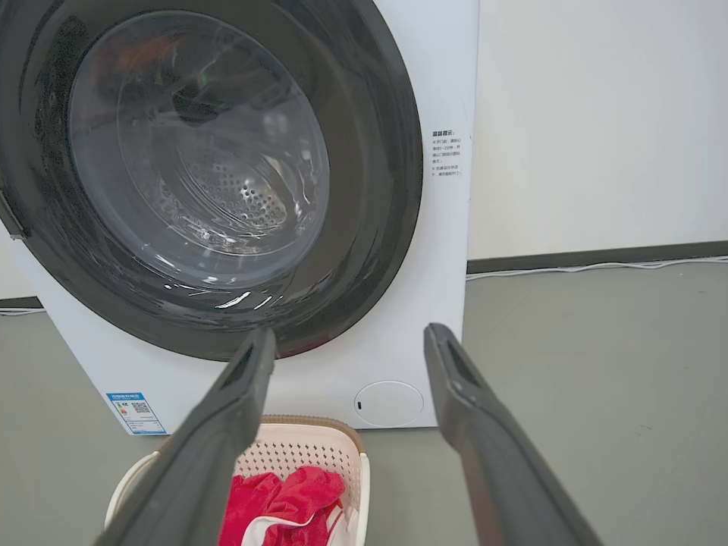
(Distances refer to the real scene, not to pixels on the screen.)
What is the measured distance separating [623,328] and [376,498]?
62.4 cm

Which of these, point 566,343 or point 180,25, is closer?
point 180,25

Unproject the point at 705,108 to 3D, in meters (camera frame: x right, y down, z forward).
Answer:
(0.714, -0.345, 0.788)

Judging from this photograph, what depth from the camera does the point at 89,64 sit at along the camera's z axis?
0.349 meters

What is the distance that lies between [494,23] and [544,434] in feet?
2.461

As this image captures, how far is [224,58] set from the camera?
1.191 ft

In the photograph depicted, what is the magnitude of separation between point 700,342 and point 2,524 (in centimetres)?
130.1

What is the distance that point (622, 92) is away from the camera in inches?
30.70

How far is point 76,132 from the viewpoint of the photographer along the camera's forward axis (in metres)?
0.388

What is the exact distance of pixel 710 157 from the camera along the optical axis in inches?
33.16

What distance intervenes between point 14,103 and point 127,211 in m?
0.153

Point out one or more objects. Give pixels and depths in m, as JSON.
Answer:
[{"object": "basket", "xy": [302, 455], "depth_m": 0.523}]

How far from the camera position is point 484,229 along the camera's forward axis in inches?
37.82

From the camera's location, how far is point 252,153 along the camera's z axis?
0.431 metres

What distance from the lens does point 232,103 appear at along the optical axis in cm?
40.0

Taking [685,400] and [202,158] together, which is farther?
[685,400]

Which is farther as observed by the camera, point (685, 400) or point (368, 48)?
point (685, 400)

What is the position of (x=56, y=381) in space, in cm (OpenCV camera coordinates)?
(-73.9, 26.3, 84.1)
